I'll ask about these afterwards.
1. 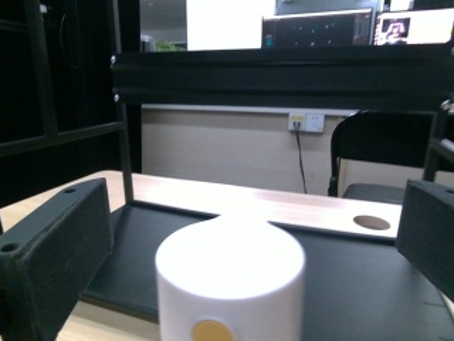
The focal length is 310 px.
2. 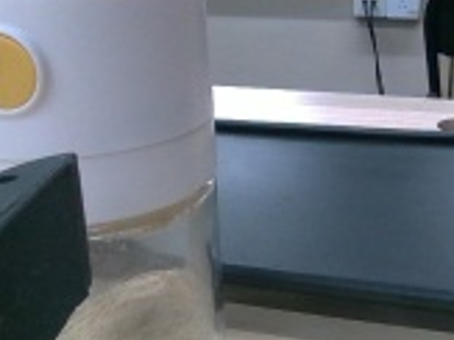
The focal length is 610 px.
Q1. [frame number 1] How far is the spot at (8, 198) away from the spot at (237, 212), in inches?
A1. 53.6 inches

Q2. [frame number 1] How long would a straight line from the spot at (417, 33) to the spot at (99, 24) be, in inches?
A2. 62.2 inches

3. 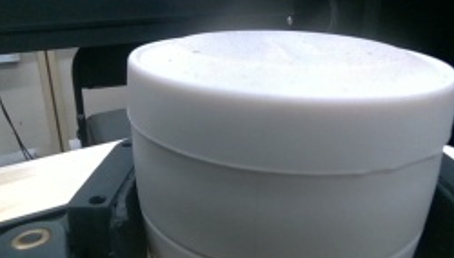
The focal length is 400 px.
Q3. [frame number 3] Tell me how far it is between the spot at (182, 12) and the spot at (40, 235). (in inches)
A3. 11.3 inches

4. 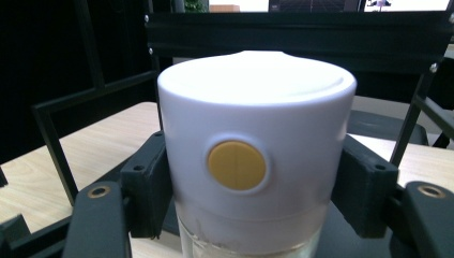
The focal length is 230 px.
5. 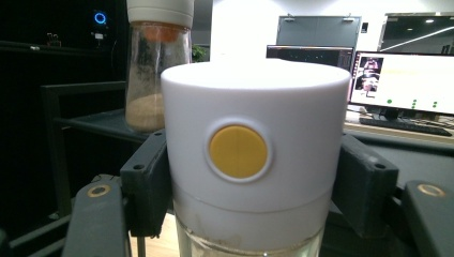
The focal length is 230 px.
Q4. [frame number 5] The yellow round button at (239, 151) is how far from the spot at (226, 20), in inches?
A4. 161.7 inches

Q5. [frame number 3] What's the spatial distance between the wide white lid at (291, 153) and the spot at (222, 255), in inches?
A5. 0.9 inches

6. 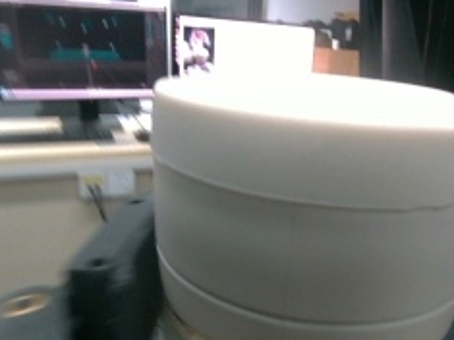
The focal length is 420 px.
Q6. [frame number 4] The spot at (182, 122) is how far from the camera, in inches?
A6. 2.4 inches

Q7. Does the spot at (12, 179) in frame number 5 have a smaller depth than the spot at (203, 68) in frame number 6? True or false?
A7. True

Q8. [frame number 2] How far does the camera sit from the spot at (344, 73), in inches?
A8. 64.3 inches

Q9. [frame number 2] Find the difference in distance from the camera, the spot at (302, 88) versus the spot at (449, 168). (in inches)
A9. 51.7 inches

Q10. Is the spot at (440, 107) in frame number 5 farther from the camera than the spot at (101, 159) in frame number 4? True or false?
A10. True

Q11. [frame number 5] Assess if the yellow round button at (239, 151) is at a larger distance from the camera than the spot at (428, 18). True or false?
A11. False

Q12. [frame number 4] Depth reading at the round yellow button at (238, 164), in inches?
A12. 2.3 inches

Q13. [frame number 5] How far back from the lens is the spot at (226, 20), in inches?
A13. 148.4 inches

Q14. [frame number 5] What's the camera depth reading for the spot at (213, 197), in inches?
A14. 2.6 inches

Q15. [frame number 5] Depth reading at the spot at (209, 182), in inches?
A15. 2.6 inches

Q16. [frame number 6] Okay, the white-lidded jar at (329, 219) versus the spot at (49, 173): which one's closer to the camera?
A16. The white-lidded jar at (329, 219)

